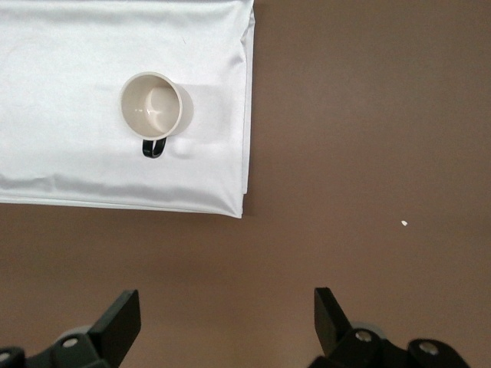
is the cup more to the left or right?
left
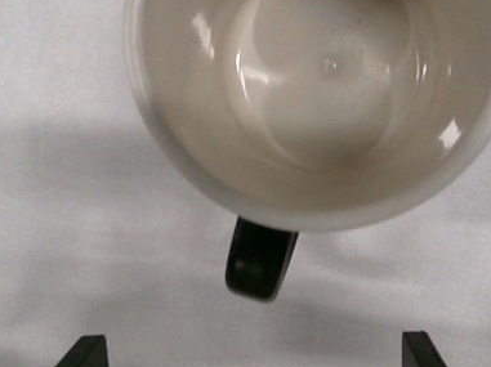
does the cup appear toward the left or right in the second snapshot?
right
